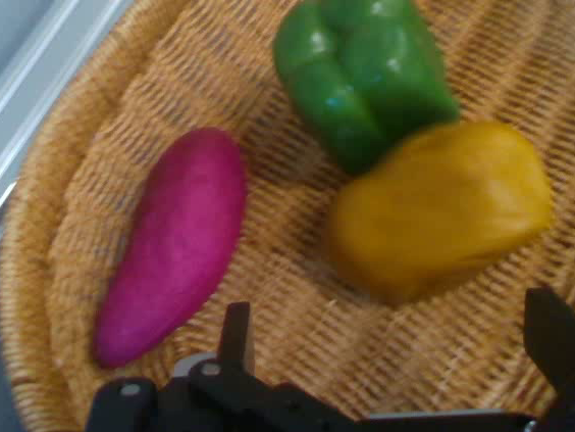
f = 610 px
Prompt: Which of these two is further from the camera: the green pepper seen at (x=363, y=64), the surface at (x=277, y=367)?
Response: the surface at (x=277, y=367)

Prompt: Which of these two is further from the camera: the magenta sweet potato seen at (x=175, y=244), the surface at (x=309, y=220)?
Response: the surface at (x=309, y=220)

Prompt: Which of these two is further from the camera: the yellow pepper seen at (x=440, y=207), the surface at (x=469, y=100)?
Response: the surface at (x=469, y=100)

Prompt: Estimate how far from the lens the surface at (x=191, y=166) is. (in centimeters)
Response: approximately 26.1 centimeters

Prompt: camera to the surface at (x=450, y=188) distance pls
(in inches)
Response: approximately 9.2 inches

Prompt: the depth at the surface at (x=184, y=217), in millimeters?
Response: approximately 252 millimeters

